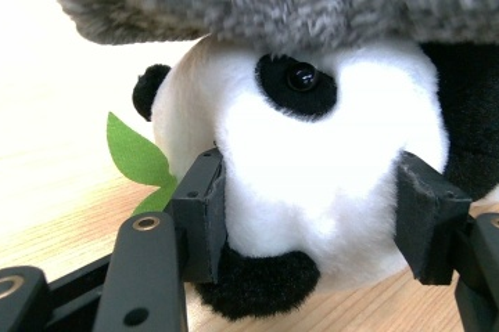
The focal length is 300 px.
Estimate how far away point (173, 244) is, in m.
0.060
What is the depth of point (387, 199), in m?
0.077
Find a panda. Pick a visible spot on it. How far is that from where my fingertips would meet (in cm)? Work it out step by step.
Where the fingertips would meet: at (301, 171), depth ≈ 11.2 cm
Panda: at (312, 118), depth ≈ 7.8 cm
Ahead = object depth − fingertip depth = 7.8 − 11.2 = -3.4 cm
Right of the fingertips ≈ 0.0 cm
Down from the fingertips ≈ -1.4 cm
Distance = √(ahead² + right² + down²) = √((-3.4)² + 0.0² + (-1.4)²) = 3.7 cm
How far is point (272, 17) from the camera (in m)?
0.082
